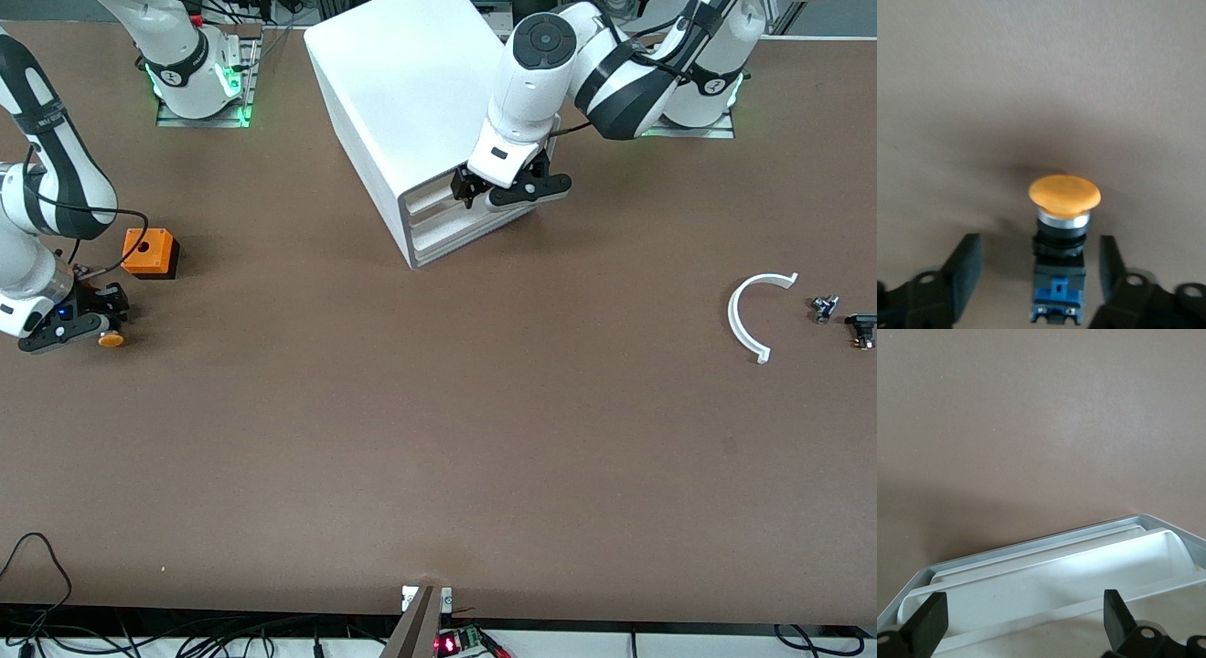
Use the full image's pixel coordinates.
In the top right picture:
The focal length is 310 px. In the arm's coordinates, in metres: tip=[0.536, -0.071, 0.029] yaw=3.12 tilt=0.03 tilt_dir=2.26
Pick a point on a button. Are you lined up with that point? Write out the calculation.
Button: pixel (1061, 247)
Where the gripper would land: (1041, 244)
Error right in the picture ≈ 0.011 m
Error up in the picture ≈ -0.001 m
Picture right, in the arm's axes = (cos(yaw), sin(yaw)) = (cos(3.12), sin(3.12)) = (-1.000, 0.022)
Picture up, in the arm's axes = (-sin(yaw), cos(yaw)) = (-0.022, -1.000)
Move = error right × picture right + error up × picture up = 0.011 × (-1.000, 0.022) + (-0.001) × (-0.022, -1.000) = (-0.011, 0.001) m
Goal = tip + move = (0.536, -0.071) + (-0.011, 0.001) = (0.525, -0.070) m
Length of the move = √((-0.011)² + 0.001²) = 0.011 m
Lined up (within 0.02 m)? 0.011 < 0.02, so yes
